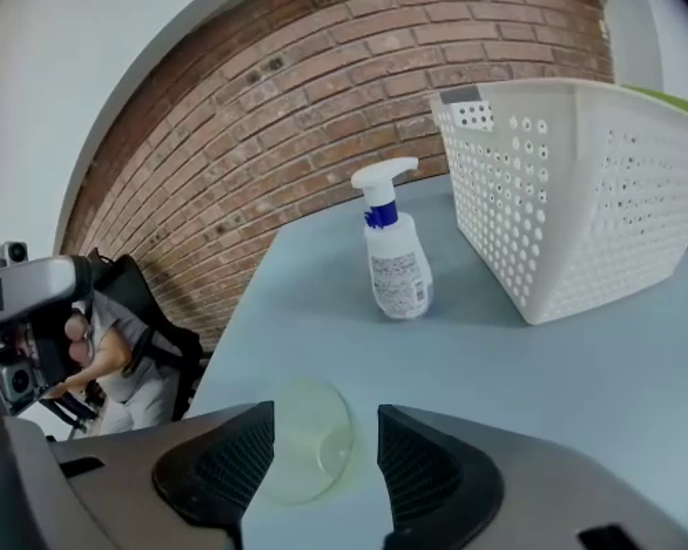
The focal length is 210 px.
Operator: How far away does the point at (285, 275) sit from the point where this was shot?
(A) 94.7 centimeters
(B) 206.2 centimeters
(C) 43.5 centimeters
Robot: C
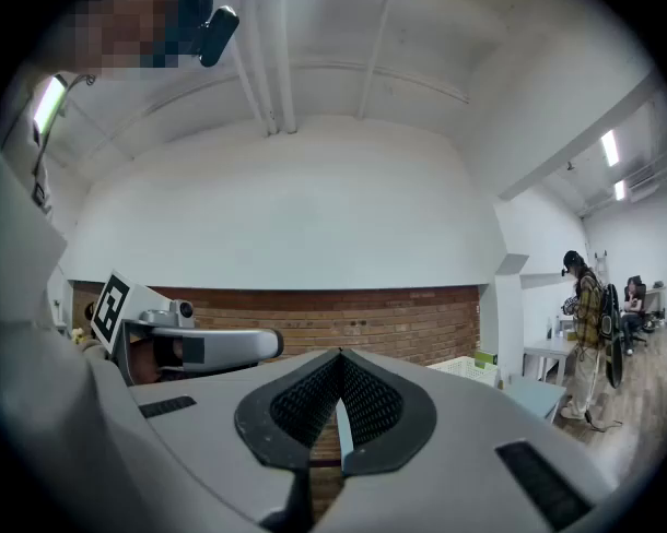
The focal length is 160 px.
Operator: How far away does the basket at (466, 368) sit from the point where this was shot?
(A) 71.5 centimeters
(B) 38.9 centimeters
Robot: A
